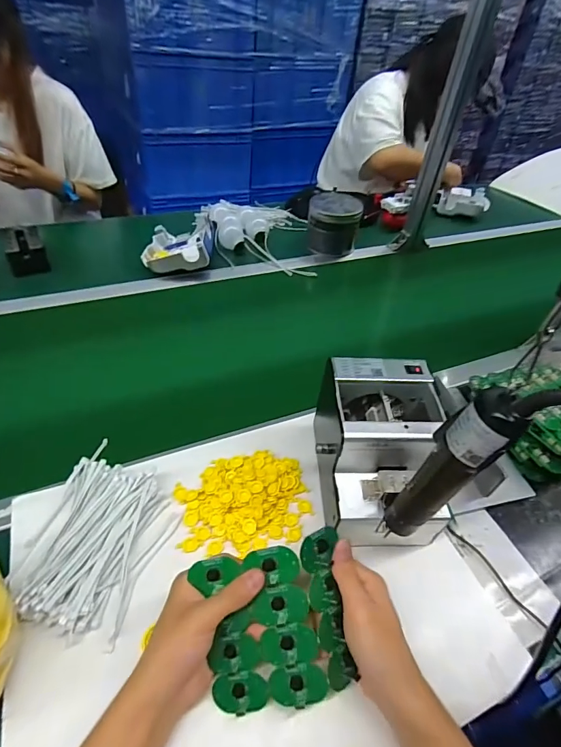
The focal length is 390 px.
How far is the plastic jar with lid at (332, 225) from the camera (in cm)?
97.6
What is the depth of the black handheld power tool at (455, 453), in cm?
33.3
